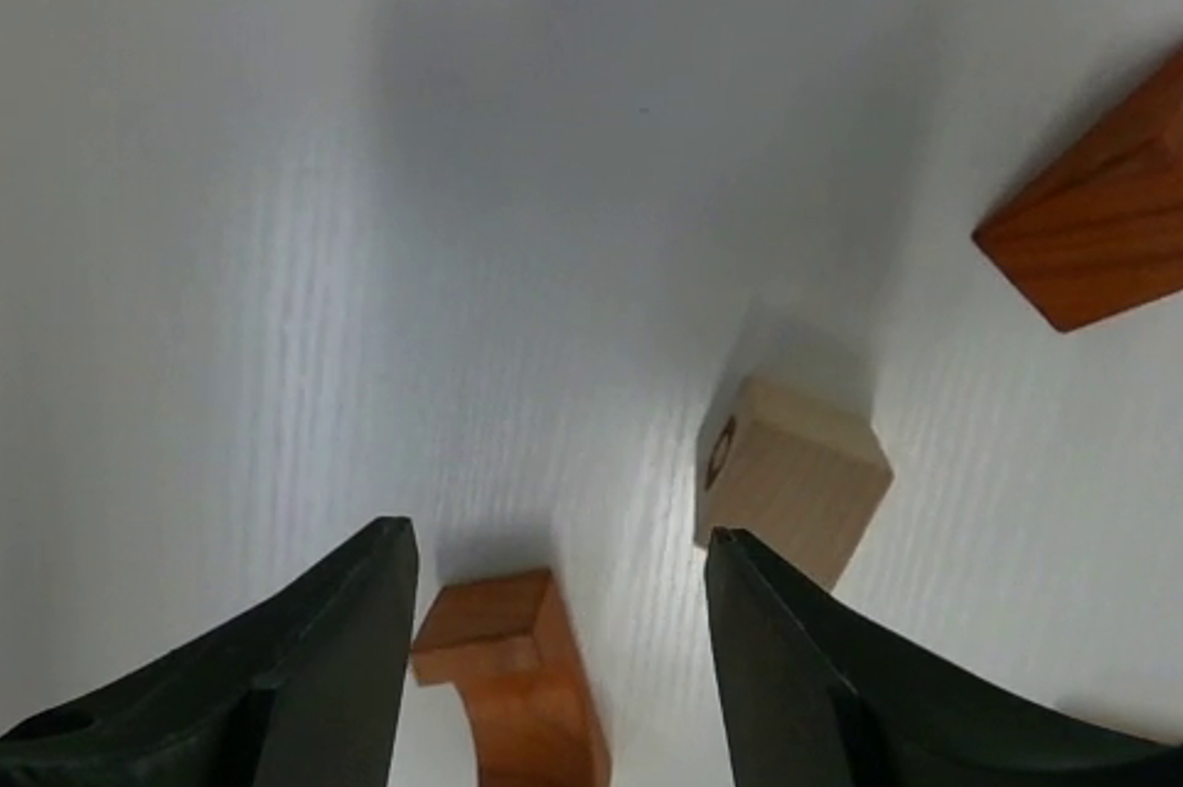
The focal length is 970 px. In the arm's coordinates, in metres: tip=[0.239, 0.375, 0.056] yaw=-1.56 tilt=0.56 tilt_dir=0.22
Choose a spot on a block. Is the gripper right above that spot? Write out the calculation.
Block: pixel (1167, 200)
Where the gripper would land: (595, 412)
Offset right in the image ≈ 0.102 m
Offset up in the image ≈ 0.051 m
Image right, in the arm's axes = (cos(yaw), sin(yaw)) = (cos(-1.56), sin(-1.56)) = (0.011, -1.000)
Image up, in the arm's axes = (-sin(yaw), cos(yaw)) = (1.000, 0.011)
Move = offset right · image right + offset up · image up = 0.102 · (0.011, -1.000) + 0.051 · (1.000, 0.011) = (0.052, -0.101) m
Goal = tip + move = (0.239, 0.375) + (0.052, -0.101) = (0.291, 0.274) m
Distance to move = √(0.052² + (-0.101)²) = 0.114 m
Lined up (within 0.02 m)? 0.114 ≥ 0.02, so no
